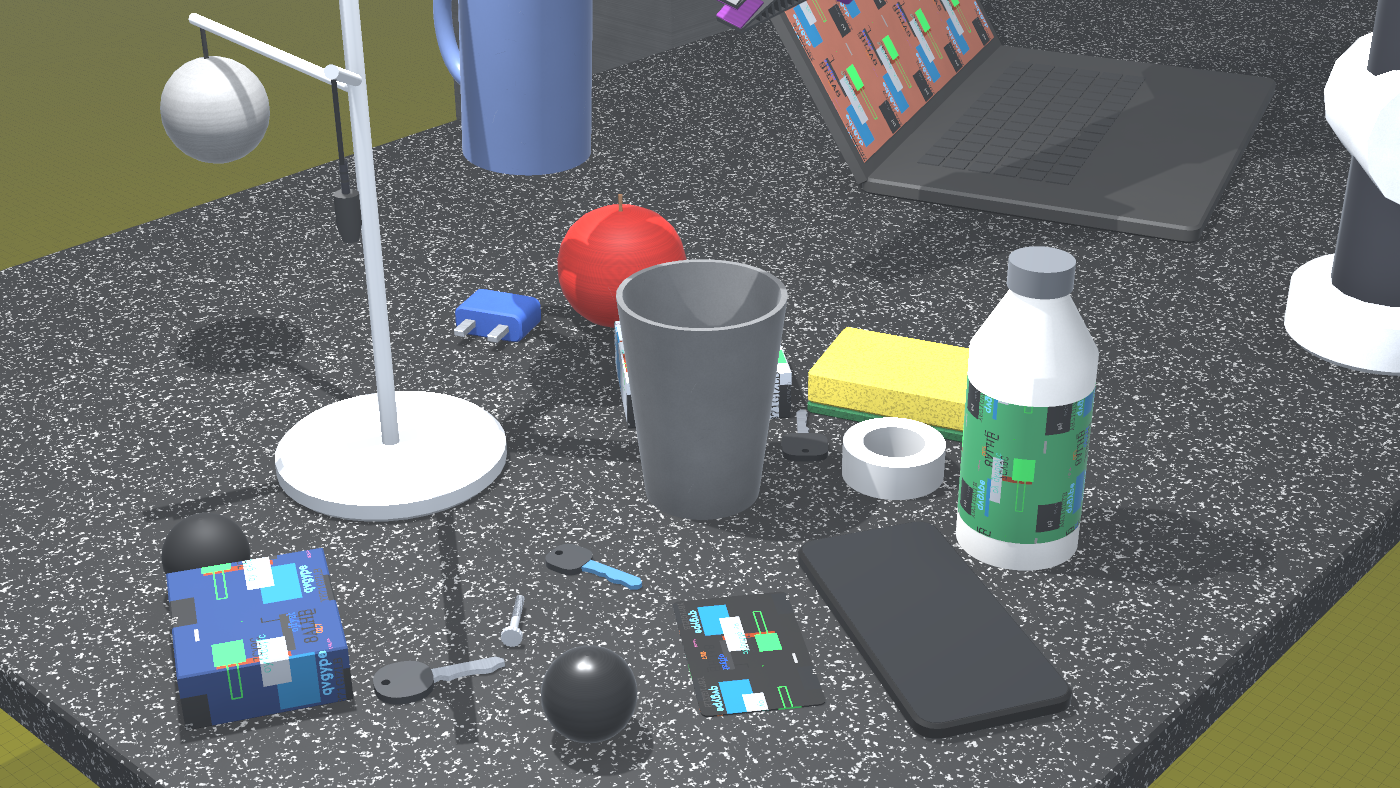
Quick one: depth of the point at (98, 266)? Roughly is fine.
It's roughly 118 centimeters from the lens.
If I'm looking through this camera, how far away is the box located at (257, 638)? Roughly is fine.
The depth is 77 centimeters.
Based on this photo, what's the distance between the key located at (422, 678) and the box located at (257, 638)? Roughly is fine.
approx 7 centimeters
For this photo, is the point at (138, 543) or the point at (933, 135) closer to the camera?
The point at (138, 543) is closest.
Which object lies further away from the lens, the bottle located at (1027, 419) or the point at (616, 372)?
The point at (616, 372) is further away.
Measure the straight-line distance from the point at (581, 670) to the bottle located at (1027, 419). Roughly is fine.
approx 24 centimeters
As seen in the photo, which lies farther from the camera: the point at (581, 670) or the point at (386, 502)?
That's the point at (386, 502).
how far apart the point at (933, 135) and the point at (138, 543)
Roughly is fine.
Approximately 71 centimeters.
